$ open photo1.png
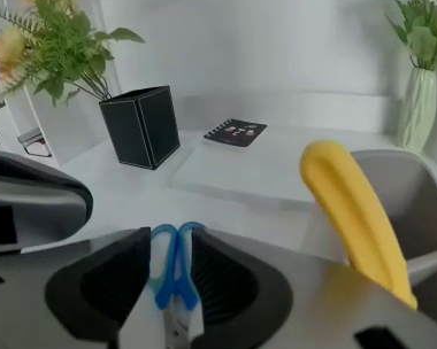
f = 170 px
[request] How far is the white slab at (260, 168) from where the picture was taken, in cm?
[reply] The z-distance from the camera to the white slab at (260, 168) is 22.7 centimeters.
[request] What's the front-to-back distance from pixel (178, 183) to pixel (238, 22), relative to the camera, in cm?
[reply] Along the optical axis, pixel (238, 22) lies beyond pixel (178, 183) by 3.6 centimeters.
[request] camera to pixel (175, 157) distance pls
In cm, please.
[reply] The range from the camera to pixel (175, 157) is 28.9 centimeters.
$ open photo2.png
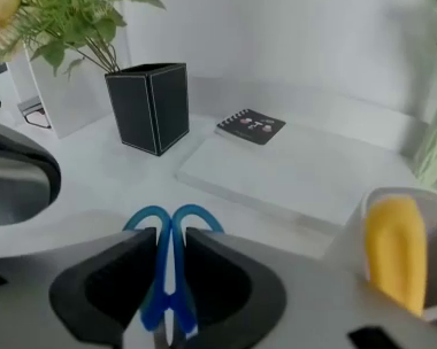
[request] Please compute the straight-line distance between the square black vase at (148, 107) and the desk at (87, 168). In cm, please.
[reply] The segment joining the square black vase at (148, 107) and the desk at (87, 168) has a length of 13.4 centimeters.
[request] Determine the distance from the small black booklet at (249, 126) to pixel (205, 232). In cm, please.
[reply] The 3D distance between the small black booklet at (249, 126) and pixel (205, 232) comes to 20.8 centimeters.
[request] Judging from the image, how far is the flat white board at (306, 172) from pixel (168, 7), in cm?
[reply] The vector from the flat white board at (306, 172) to pixel (168, 7) has a length of 39.3 centimeters.
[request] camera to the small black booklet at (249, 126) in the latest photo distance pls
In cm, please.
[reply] The camera is separated from the small black booklet at (249, 126) in the latest photo by 27.4 centimeters.
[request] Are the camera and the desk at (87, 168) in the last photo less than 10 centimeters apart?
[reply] no
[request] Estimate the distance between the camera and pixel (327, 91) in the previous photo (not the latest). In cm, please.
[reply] Relative to the camera, pixel (327, 91) in the previous photo (not the latest) sits at a depth of 29.0 centimeters.
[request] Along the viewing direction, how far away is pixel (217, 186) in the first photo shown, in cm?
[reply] The distance from the camera to pixel (217, 186) in the first photo shown is 20.5 centimeters.
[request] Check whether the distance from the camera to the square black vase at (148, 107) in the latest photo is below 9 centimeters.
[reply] no
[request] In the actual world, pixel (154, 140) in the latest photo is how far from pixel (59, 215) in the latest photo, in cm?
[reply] A straight line from pixel (154, 140) in the latest photo to pixel (59, 215) in the latest photo would be 15.6 centimeters long.
